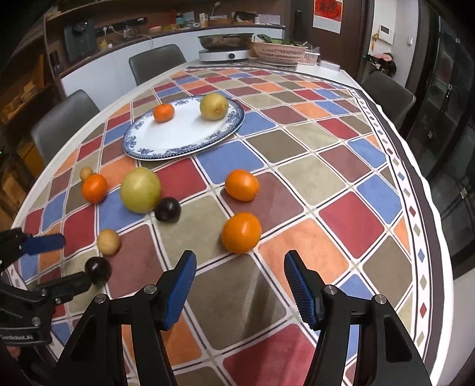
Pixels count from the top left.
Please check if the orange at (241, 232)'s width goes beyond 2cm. yep
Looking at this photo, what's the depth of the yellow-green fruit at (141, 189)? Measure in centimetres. 16.0cm
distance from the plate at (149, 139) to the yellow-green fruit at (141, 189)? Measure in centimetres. 14.7cm
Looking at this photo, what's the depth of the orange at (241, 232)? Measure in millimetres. 142mm
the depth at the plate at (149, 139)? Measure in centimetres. 26.1cm
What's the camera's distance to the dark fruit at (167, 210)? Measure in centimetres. 16.3cm
